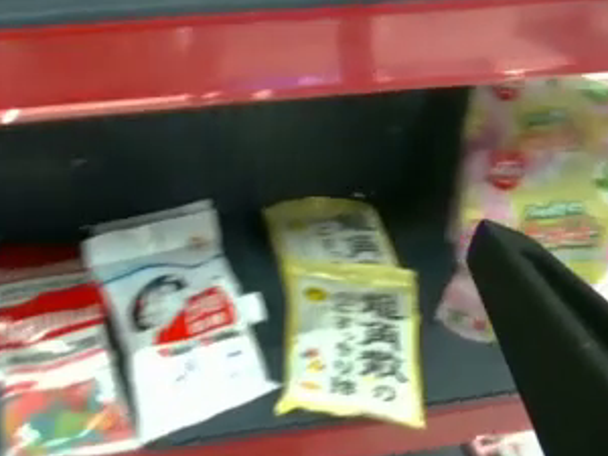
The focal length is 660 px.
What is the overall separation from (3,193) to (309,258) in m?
0.343

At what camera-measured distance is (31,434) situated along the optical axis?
548mm

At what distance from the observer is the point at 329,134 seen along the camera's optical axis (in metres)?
0.771

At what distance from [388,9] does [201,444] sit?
41.8cm

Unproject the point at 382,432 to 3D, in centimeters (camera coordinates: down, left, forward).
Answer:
(19.2, -7.1, 63.9)

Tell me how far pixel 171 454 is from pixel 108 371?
95 mm

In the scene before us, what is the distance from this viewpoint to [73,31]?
0.284 meters

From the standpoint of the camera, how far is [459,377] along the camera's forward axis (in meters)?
0.697

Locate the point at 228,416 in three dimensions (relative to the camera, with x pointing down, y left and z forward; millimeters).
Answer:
(176, 70, 609)

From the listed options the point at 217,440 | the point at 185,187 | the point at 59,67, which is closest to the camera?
the point at 59,67

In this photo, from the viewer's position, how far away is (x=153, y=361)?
603mm

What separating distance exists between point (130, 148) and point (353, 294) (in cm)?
28.1

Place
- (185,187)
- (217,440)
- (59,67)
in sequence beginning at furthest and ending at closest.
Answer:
(185,187)
(217,440)
(59,67)

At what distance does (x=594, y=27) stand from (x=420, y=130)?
1.463 feet

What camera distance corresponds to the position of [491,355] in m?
0.720

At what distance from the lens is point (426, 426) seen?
0.668m

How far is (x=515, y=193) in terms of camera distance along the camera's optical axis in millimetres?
651

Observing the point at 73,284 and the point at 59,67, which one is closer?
the point at 59,67

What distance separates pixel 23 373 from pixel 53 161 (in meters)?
0.232

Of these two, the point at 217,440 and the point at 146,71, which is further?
the point at 217,440

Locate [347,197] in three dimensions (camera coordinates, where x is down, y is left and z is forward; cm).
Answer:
(-3.6, -4.9, 84.4)

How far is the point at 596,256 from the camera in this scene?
686 millimetres

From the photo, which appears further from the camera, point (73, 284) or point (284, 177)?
point (284, 177)
